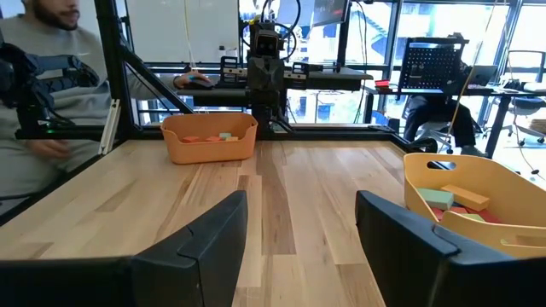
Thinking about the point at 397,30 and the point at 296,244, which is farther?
the point at 397,30

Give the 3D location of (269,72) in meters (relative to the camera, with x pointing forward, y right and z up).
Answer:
(0.523, -0.017, 0.154)

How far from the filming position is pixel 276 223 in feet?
1.331

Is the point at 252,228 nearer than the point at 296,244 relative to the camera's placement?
No

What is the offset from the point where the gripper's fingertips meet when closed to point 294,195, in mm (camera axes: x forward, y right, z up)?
(374, 18, -53)

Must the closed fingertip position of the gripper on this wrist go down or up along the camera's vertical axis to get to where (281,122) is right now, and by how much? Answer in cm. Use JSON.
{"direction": "up", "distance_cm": 11.0}

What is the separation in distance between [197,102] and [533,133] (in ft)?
11.989

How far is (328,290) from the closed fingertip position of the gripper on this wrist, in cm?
22.9

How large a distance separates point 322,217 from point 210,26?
328.4cm

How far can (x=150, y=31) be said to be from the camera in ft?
10.442

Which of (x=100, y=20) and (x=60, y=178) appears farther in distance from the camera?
(x=100, y=20)

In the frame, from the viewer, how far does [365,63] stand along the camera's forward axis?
3020 mm

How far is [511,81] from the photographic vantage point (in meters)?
2.460

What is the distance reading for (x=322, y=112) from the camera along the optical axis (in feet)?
10.791

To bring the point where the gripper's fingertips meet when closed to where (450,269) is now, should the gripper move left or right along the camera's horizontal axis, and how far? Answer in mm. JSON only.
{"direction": "right", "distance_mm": 24}

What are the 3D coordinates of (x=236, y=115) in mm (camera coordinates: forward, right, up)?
(705, -105, 100)

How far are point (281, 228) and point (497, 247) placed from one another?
0.816ft

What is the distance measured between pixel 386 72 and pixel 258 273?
11.074 ft

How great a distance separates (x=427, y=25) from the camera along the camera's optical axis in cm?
305.6

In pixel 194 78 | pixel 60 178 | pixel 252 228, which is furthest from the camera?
pixel 194 78

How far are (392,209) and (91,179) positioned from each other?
582 millimetres

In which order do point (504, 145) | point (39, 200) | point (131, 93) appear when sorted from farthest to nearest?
point (504, 145), point (131, 93), point (39, 200)

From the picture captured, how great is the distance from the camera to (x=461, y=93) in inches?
87.91

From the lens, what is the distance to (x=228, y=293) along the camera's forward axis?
0.267 feet

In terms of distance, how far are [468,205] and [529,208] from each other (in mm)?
71

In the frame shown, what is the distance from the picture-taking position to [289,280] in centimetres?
30.7

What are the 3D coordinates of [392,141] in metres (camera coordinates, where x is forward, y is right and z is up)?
(0.773, 0.319, 0.036)
